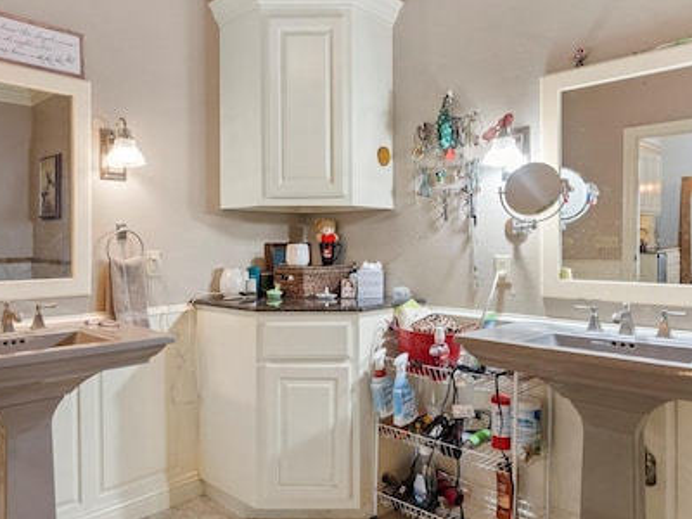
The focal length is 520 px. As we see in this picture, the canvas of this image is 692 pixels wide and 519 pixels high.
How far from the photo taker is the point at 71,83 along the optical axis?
204cm

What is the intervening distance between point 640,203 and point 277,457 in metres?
1.78

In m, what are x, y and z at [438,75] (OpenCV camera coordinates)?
(0.44, -0.90, 2.50)

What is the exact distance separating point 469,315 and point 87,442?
175 centimetres

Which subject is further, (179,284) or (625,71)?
(179,284)

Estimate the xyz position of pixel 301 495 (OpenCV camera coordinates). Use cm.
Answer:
(-20, 103, 228)

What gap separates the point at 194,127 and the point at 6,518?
179 centimetres

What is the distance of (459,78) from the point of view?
2429mm

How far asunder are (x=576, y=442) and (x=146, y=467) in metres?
1.83

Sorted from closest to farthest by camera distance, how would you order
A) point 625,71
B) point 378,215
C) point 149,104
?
1. point 625,71
2. point 149,104
3. point 378,215

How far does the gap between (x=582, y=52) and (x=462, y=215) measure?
80cm

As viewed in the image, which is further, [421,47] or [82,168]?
[421,47]

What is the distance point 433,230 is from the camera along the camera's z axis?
2538 mm

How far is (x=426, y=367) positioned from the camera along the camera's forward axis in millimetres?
2210

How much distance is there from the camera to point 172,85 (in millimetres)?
2424

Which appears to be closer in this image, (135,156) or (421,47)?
(135,156)

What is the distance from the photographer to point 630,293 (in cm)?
200

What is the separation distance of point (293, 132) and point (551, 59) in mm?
1153

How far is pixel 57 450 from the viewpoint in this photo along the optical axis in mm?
2036

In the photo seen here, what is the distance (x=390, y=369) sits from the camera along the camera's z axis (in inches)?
92.7

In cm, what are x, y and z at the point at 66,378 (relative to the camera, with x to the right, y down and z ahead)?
(-90, 38, 161)

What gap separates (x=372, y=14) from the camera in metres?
2.50

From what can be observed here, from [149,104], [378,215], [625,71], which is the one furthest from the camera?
[378,215]
